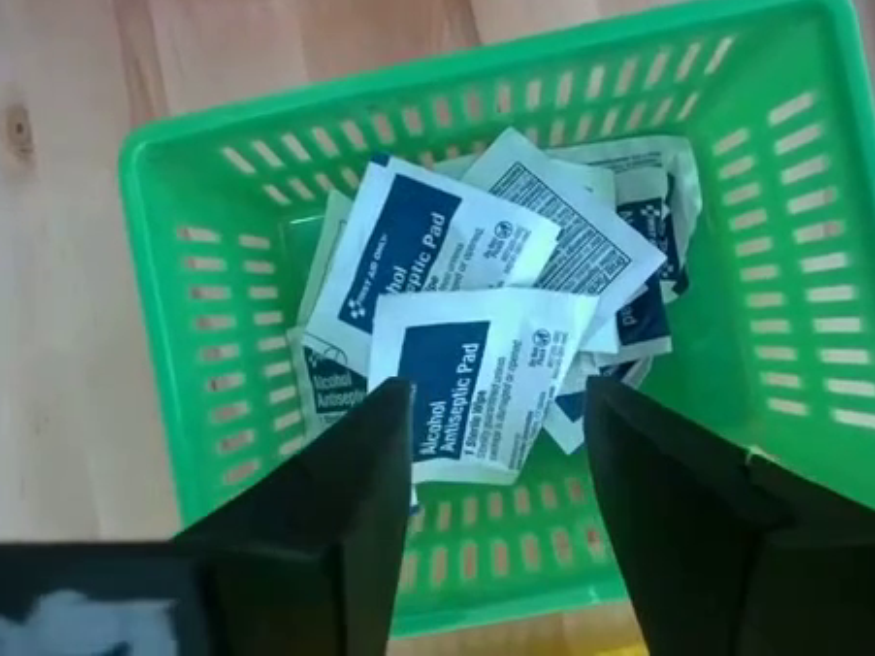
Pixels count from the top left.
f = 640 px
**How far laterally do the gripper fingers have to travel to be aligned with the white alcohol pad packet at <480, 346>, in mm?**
4 mm to the left

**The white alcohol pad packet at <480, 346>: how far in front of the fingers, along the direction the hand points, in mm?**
about 30 mm

